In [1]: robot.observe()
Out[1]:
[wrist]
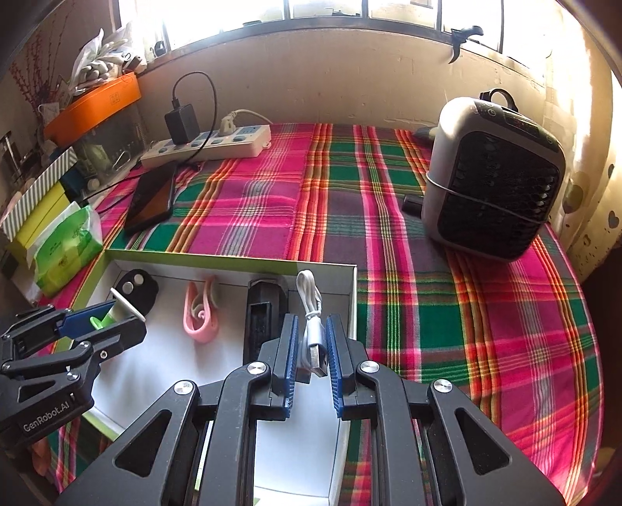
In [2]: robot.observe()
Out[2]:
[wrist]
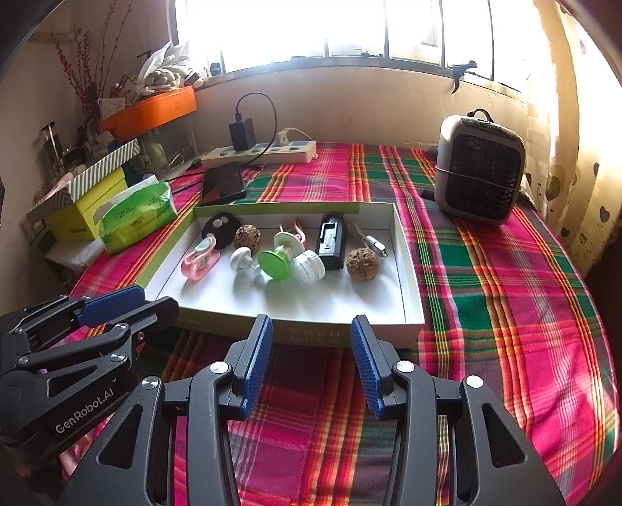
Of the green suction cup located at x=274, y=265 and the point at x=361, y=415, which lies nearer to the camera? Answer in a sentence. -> The point at x=361, y=415 is nearer.
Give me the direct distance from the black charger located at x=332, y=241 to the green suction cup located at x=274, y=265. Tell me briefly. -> Roughly 5.7 cm.
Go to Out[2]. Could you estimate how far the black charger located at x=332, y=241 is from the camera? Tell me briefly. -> About 22.0 cm.
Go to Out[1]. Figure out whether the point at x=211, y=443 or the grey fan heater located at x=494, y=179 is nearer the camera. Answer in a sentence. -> The point at x=211, y=443 is closer to the camera.
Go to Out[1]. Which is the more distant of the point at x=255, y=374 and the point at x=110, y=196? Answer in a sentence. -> The farther one is the point at x=110, y=196.
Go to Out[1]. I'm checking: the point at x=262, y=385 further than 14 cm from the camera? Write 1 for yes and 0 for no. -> 0
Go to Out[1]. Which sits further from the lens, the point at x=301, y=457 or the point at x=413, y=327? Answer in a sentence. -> The point at x=413, y=327 is the more distant one.
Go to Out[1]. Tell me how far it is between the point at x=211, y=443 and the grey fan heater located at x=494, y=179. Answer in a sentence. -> The distance is about 20.7 cm.
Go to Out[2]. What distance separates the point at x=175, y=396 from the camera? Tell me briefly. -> 6.2 cm from the camera.
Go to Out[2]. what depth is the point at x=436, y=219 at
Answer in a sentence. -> I'd say 27.1 cm.
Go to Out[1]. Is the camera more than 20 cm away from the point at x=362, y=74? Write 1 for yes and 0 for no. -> 1
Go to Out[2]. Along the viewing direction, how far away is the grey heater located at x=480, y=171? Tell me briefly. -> 21.5 cm.
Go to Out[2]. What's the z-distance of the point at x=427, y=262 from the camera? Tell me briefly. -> Roughly 22.0 cm from the viewpoint.
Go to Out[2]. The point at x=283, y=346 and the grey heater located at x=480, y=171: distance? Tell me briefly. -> Estimated: 28.3 cm.
